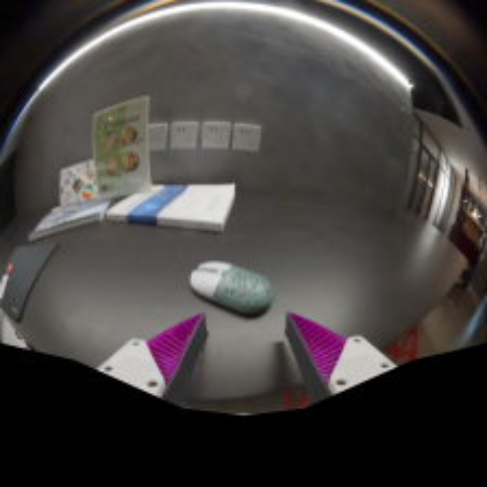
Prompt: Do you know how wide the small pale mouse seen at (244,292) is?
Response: 5.2 cm

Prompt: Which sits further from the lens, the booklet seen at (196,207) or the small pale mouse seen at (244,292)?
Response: the booklet

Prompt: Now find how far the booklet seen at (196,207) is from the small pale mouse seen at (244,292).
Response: 26.9 cm

